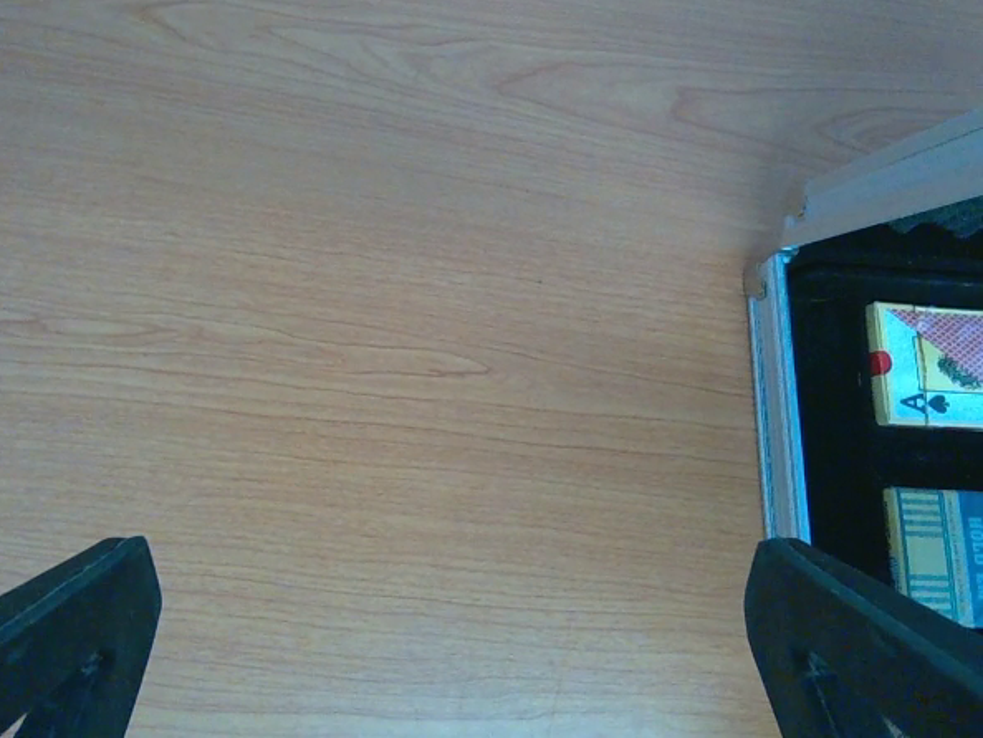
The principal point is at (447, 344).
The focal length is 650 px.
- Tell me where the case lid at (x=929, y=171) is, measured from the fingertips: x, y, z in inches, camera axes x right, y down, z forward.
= (7.2, -4.0, 5.9)
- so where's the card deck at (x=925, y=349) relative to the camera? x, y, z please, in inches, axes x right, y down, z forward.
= (9.8, 0.1, 13.2)
